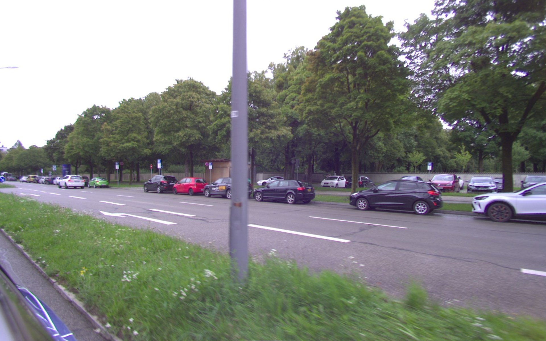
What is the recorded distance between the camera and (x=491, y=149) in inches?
1614

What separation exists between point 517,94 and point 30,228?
17.0 m

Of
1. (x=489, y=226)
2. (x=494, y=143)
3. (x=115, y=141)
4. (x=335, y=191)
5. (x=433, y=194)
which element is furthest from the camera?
(x=494, y=143)

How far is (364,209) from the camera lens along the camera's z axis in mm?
13301

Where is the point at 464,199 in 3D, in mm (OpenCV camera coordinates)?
(11752, 1745, 17056)

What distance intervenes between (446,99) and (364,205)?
543 cm

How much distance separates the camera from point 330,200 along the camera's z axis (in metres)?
18.0

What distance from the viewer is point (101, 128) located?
150 feet

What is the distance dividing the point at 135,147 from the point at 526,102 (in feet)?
125

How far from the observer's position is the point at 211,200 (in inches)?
786

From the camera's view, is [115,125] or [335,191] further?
[115,125]

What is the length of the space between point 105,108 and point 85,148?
23.7 ft

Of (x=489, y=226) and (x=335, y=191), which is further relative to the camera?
(x=335, y=191)

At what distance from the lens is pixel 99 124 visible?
43.7 meters

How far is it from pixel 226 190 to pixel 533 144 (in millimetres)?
54478

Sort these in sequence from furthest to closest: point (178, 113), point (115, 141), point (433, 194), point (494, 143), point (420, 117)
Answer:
1. point (494, 143)
2. point (115, 141)
3. point (178, 113)
4. point (420, 117)
5. point (433, 194)

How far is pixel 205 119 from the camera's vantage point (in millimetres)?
27423

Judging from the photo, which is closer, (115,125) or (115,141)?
(115,141)

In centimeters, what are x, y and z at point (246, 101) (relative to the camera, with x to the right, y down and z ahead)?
(-22, -66, 284)

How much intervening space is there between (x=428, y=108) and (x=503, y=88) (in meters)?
3.98

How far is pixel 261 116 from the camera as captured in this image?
2167cm

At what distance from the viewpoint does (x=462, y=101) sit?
36.4ft

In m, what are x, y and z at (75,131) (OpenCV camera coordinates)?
(-33.06, -6.30, 48.52)
